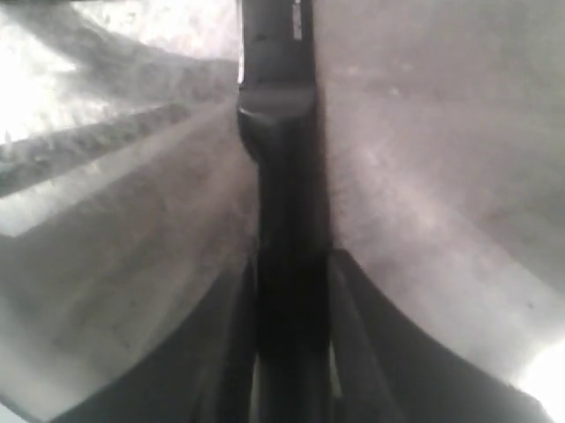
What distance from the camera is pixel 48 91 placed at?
0.408ft

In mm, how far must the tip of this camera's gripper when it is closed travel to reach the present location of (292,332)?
6

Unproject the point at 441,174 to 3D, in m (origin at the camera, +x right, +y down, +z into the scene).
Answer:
(0.045, -0.005, 0.123)

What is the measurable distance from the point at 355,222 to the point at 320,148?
0.079 feet

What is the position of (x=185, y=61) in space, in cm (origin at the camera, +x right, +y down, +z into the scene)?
(-2.6, -3.6, 12.1)

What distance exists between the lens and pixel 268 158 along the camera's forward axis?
0.120 metres

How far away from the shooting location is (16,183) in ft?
0.417

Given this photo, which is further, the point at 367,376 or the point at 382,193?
the point at 382,193

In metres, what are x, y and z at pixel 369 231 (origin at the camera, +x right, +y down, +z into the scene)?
(0.026, 0.011, 0.128)

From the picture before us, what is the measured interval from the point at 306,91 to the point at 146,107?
0.150 ft

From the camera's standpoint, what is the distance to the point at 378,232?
12.8 centimetres

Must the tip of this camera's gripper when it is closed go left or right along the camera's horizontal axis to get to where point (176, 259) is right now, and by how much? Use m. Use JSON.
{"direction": "left", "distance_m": 0.033}

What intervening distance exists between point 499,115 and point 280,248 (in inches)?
2.70

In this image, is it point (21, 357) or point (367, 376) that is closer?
point (367, 376)

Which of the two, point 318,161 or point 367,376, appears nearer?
point 367,376

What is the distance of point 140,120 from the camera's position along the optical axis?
0.408 feet

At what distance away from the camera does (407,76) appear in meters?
0.119

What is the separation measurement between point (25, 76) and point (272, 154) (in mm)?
72

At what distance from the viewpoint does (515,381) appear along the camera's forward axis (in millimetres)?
128

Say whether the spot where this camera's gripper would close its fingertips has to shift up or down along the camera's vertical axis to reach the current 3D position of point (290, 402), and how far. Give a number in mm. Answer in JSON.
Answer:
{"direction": "down", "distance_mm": 26}

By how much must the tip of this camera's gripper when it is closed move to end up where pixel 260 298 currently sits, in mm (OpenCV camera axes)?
(-7, -4, 1)

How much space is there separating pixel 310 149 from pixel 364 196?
0.021 metres

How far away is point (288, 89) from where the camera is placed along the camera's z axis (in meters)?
0.119

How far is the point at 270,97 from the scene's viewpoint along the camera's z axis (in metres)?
0.119

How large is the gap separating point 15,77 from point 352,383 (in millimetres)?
117
